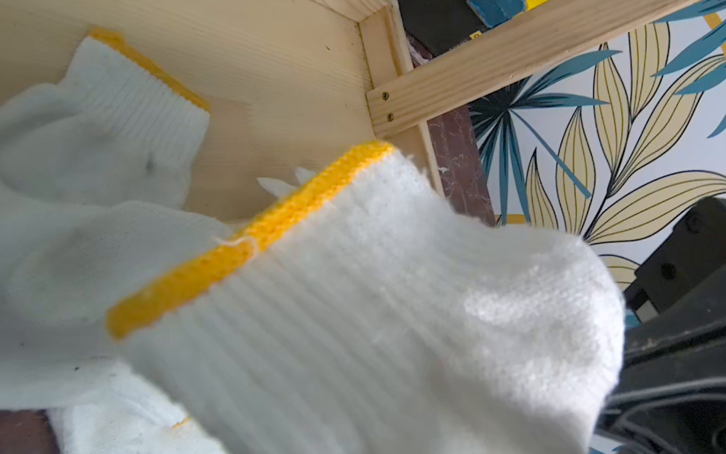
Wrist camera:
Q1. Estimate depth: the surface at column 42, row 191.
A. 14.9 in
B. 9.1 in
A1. B.

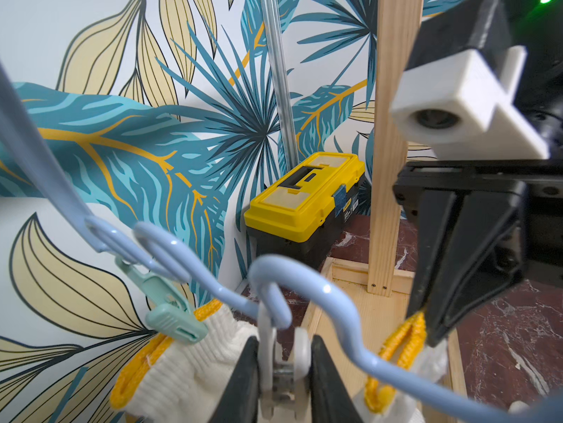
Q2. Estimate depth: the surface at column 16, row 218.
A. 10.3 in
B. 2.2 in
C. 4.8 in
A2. A.

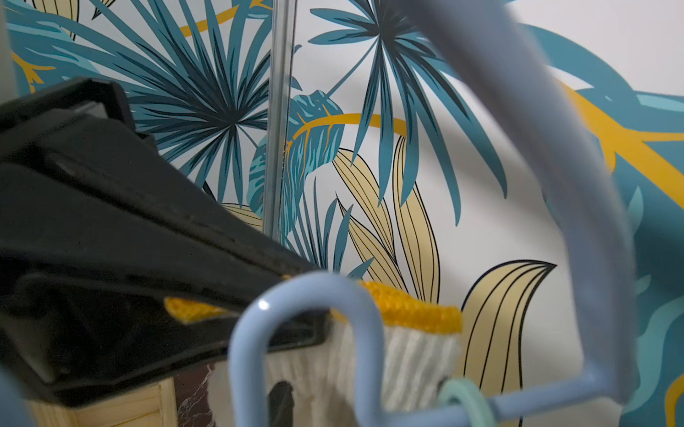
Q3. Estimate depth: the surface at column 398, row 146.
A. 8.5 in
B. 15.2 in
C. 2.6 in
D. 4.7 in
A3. B.

